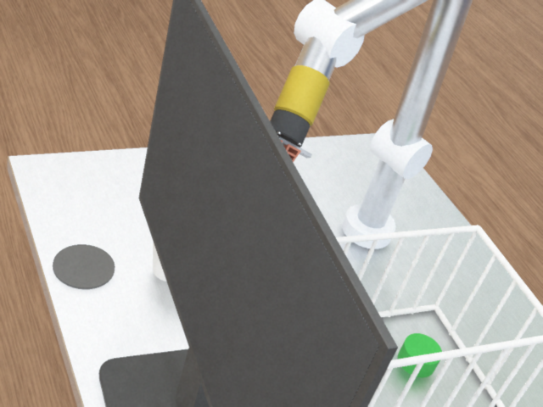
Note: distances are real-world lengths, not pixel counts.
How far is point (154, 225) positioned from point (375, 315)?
564 millimetres

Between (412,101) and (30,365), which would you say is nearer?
(412,101)

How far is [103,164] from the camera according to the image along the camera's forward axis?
1.432 metres

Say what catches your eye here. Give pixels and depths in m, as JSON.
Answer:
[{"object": "cylinder", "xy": [417, 348], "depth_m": 1.221}]

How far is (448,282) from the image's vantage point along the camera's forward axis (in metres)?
1.303

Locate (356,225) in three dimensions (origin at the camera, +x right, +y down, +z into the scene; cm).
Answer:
(15.1, 3.8, 141.5)

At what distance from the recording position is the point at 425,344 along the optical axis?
1.232 m

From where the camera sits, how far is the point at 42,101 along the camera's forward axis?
2.964 meters

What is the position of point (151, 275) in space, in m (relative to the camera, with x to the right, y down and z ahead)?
(-0.187, 0.113, 1.250)

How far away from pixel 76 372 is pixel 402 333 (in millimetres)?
516

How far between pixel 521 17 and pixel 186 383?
14.002ft

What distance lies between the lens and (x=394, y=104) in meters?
3.575

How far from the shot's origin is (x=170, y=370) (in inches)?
43.61

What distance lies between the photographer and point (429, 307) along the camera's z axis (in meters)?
1.332

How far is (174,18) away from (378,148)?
48.9 centimetres

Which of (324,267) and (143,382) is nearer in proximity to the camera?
(324,267)

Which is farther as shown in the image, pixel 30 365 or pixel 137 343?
pixel 30 365

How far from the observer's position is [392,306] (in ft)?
4.238
